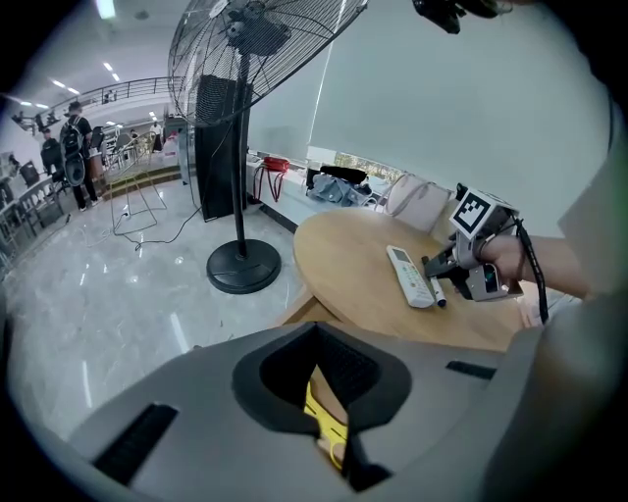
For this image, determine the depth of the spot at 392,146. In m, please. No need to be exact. 0.62 m
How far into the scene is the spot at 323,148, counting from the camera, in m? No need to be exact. 0.86 m
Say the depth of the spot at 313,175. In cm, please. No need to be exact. 80 cm
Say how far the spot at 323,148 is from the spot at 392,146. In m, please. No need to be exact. 0.44 m
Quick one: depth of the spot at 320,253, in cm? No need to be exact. 27 cm
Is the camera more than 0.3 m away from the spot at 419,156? yes
